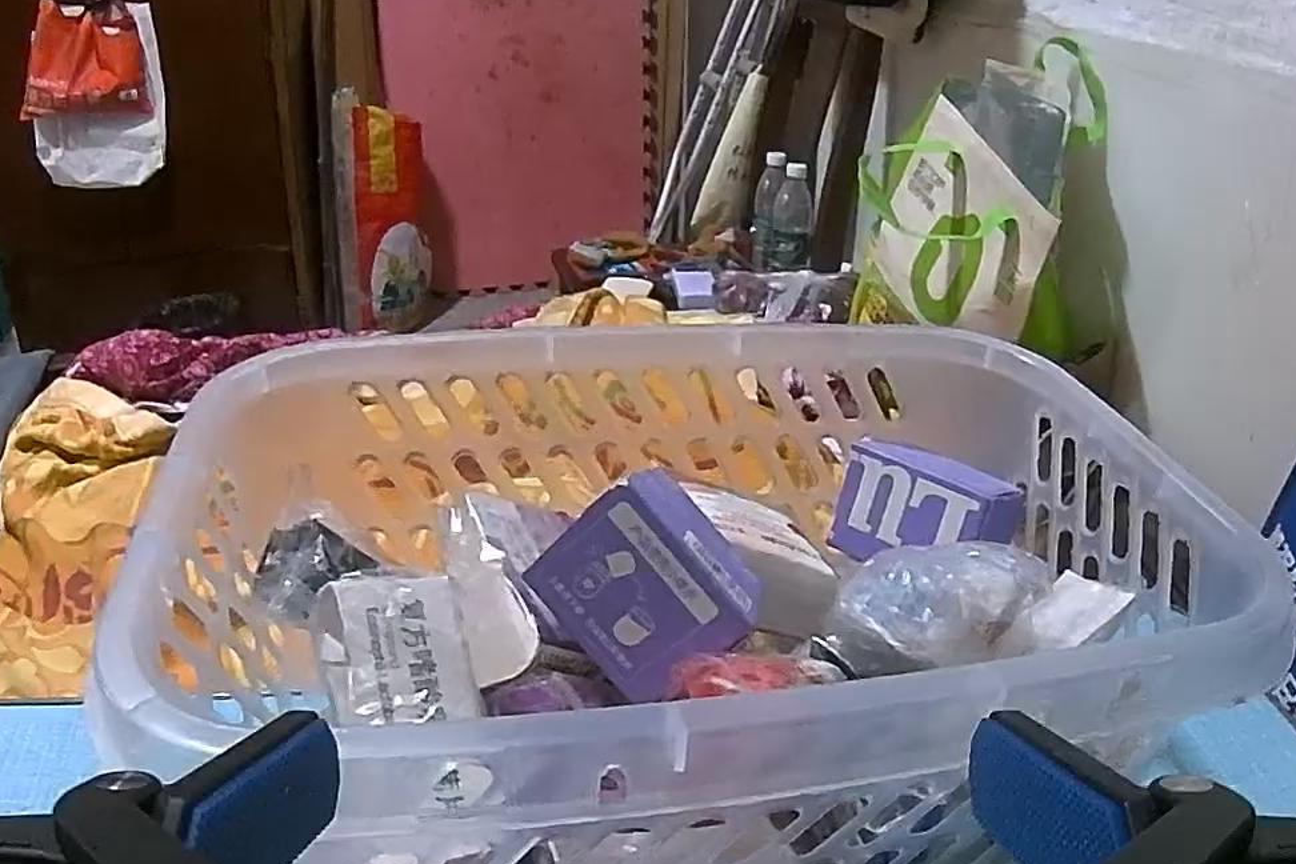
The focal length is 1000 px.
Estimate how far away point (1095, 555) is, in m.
0.30
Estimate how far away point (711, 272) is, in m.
1.60
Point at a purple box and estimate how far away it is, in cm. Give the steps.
Location: (639, 580)
Edge pixels: (584, 513), (704, 654)
Size in pixels = √((704 − 584)² + (654 − 513)²) = 185 px
Actual size ≈ 4.6 cm
Distance from the camera = focal length × actual size ÷ size in pixels = 1000 × 4.6 ÷ 185 = 24.9 cm
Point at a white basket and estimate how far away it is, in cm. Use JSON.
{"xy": [787, 832], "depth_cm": 21.1}
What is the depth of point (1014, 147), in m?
0.96
